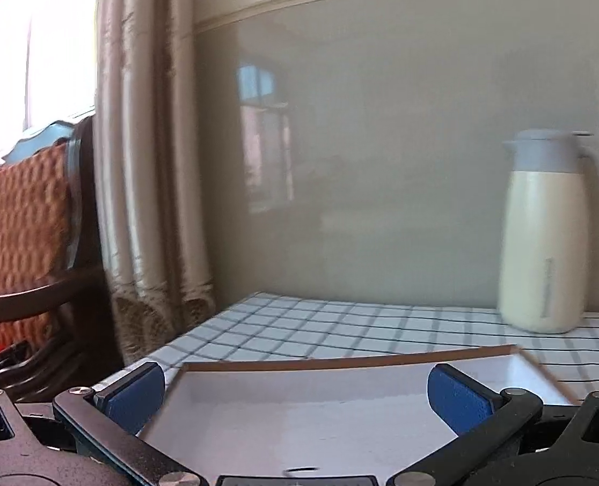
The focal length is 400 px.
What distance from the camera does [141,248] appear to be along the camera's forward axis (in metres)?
0.676

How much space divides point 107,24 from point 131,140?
0.869 ft

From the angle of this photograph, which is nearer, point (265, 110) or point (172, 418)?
point (172, 418)

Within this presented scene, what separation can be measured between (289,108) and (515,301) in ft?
1.610

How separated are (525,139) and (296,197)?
0.398 m

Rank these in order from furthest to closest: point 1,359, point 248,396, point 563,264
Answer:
point 1,359
point 563,264
point 248,396

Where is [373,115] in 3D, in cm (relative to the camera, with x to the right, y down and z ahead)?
(12.1, -21.2, 63.7)

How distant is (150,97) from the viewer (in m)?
0.663

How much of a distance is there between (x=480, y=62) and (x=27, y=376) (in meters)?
0.987

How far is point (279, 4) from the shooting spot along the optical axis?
66.8 centimetres

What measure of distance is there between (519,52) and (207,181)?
621mm

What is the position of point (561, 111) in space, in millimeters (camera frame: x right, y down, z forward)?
(409, -215, 510)

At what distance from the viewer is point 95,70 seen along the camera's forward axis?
2.298ft

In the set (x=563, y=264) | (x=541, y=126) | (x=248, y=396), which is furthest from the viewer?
(x=541, y=126)

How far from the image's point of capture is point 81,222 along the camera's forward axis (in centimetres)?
74.4

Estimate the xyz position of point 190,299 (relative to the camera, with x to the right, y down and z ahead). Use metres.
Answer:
(-0.206, 0.104, 0.733)

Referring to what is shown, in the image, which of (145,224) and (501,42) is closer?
(501,42)

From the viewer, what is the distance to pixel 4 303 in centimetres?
53.1

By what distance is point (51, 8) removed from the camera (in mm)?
1079

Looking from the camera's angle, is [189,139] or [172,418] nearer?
[172,418]

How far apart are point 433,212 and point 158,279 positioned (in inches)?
19.20

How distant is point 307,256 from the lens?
72.0 centimetres

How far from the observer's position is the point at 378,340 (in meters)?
0.511
